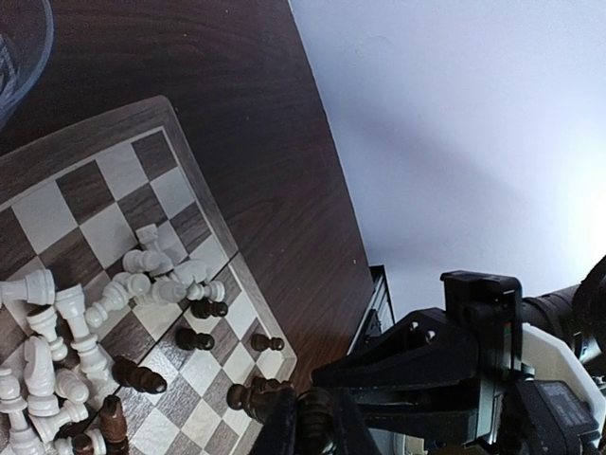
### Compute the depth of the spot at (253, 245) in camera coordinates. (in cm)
~32.9 cm

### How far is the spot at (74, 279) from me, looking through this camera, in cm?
~14.1 cm

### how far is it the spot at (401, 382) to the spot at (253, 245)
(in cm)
~23.2 cm

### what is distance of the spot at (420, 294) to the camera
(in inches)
~28.3 in

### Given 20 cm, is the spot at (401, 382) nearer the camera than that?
yes

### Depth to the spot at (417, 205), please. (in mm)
~625 mm

